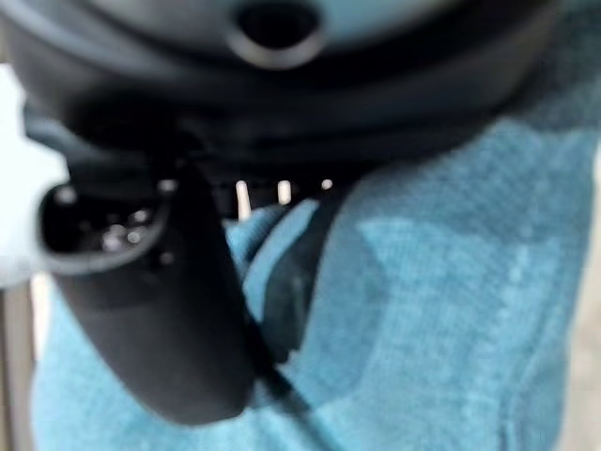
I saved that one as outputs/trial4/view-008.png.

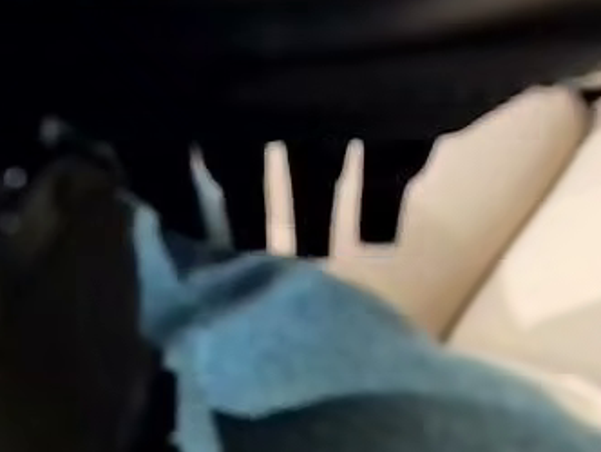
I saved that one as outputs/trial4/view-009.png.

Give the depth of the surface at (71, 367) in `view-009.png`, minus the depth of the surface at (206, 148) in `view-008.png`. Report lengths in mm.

26

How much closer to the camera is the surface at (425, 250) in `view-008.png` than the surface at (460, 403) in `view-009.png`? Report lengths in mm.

58

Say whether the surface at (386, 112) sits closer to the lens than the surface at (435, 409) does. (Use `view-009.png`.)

yes

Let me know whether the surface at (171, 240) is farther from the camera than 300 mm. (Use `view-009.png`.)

no

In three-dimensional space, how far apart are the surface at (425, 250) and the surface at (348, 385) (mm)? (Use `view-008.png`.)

46

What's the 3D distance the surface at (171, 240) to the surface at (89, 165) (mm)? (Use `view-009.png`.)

58

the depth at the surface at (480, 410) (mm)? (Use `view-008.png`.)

75

